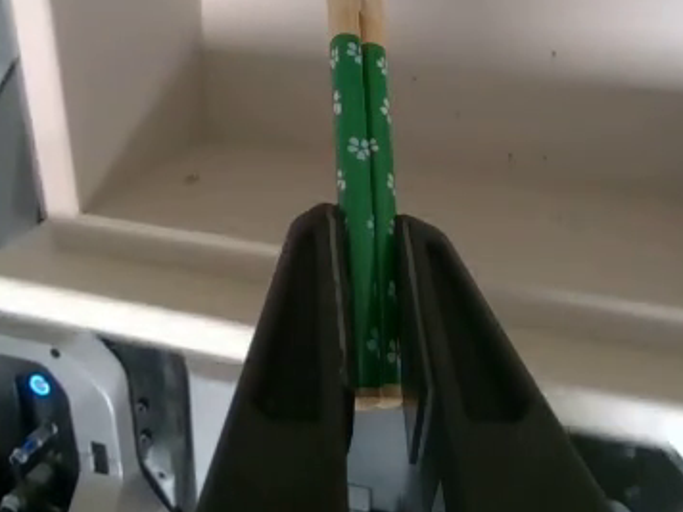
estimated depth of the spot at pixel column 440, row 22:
0.341 m
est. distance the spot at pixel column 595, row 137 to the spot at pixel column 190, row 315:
0.245 m
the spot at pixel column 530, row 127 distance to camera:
0.355 m
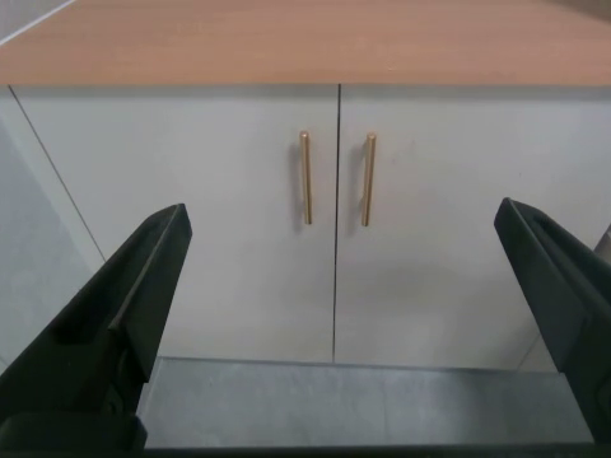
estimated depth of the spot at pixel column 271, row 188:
0.558 m
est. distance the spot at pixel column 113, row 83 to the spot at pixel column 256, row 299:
0.421 m
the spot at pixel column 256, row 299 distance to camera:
0.739 m
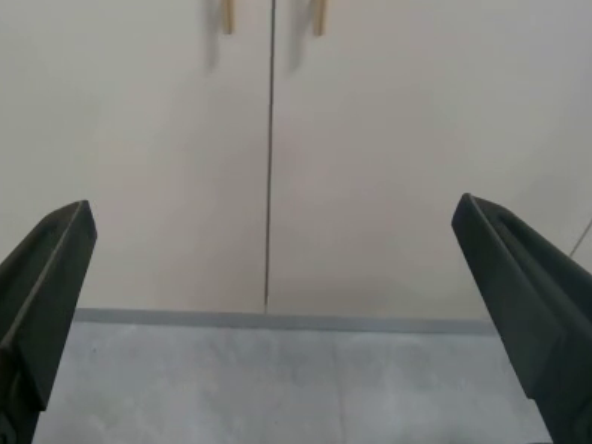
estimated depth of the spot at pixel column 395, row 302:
0.714 m
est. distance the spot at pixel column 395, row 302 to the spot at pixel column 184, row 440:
0.370 m
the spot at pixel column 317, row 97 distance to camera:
0.487 m
